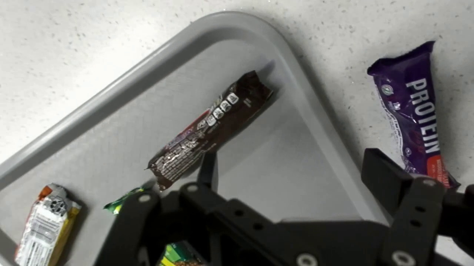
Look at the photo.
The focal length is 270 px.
**Question:** Tell me how wide the dark brown bar at pixel (219, 125) is.
**Answer:** roughly 1.3 inches

**Question:** How far into the scene is the purple protein bar at pixel (417, 111), counting from the camera?
**Answer:** 8.2 inches from the camera.

**Question:** What depth would a depth sensor at the camera report for the dark brown bar at pixel (219, 125)?
**Answer:** The camera is 8.7 inches from the dark brown bar at pixel (219, 125).

**Question:** Actual length of the dark brown bar at pixel (219, 125), please.
**Answer:** Best guess, 5.2 inches.

